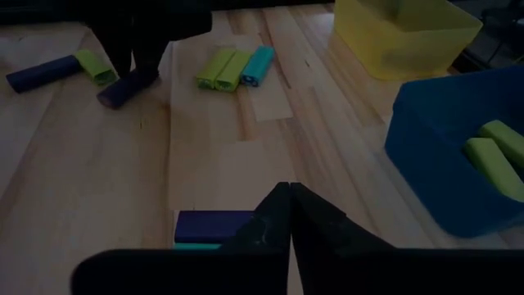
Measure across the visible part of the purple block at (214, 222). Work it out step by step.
Real size ~ 2.4 cm
Edge pixels: (214, 211), (214, 242)
Apparent size = 242 - 211 = 31 px
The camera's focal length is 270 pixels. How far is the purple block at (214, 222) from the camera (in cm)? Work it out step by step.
Distance = focal length * real size / apparent size = 270 * 2.4 / 31 = 20.9 cm
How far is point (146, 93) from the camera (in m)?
0.324
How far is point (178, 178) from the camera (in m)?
0.241
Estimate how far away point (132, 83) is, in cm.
30.9
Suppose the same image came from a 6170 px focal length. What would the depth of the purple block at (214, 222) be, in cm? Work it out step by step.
Distance = focal length * real size / apparent size = 6170 * 2.4 / 31 = 477.7 cm
